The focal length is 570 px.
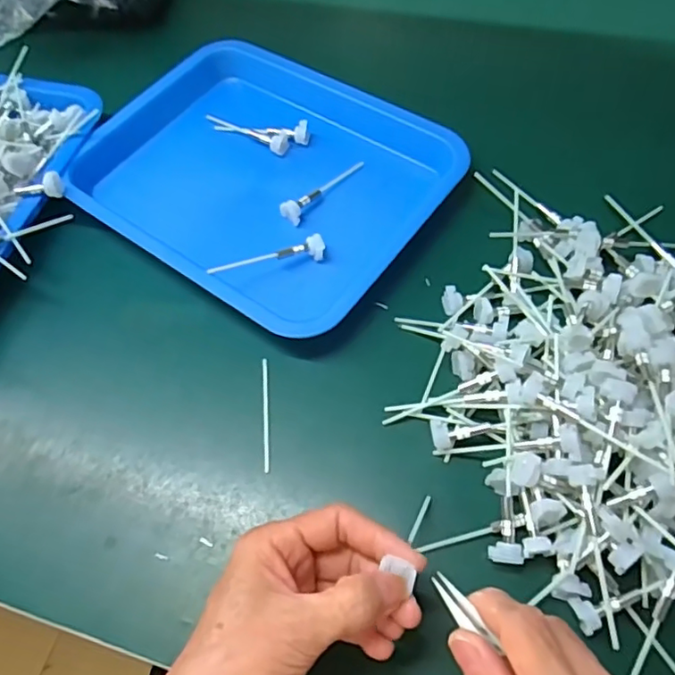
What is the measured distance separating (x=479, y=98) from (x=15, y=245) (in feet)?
1.884

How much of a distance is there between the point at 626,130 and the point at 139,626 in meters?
0.636

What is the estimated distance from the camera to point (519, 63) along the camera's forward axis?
27.14 inches

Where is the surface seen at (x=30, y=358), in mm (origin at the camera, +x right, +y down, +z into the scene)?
(-221, 15, 412)

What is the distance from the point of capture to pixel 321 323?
38.4 cm

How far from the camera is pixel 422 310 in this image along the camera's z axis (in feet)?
1.359

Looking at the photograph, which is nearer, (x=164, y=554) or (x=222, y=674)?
(x=222, y=674)

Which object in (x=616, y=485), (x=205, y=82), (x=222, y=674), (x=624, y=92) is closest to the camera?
(x=222, y=674)

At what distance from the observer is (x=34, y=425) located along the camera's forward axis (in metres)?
0.389

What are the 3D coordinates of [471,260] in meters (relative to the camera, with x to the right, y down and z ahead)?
(0.101, -0.058, 0.431)

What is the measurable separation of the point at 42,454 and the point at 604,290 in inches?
15.25

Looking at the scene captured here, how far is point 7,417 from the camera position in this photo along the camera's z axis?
15.52 inches

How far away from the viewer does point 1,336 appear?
1.400 feet

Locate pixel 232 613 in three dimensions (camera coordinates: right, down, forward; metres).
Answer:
(-0.045, 0.118, 0.243)

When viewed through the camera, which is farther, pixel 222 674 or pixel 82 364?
pixel 82 364

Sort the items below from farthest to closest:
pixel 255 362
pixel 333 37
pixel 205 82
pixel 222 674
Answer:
pixel 333 37
pixel 205 82
pixel 255 362
pixel 222 674

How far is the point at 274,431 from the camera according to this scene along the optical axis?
1.219 ft

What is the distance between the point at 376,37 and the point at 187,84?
0.343 metres

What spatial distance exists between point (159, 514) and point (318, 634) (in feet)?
0.508

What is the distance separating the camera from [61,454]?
14.80 inches

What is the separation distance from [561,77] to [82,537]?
2.185 ft

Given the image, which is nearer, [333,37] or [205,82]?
[205,82]

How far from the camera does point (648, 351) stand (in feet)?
1.102
